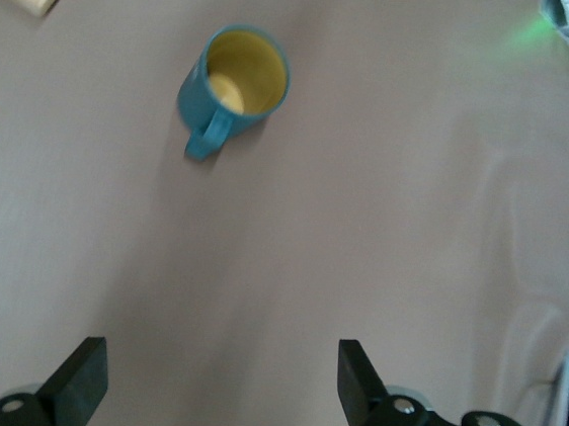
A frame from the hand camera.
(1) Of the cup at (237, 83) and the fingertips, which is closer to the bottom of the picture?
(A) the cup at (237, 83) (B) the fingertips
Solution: (B) the fingertips
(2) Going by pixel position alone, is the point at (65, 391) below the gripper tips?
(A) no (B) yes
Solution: (B) yes
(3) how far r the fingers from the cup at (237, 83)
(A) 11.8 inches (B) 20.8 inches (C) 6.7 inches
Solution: (A) 11.8 inches
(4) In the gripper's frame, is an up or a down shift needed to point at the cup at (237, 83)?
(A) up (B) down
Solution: (A) up
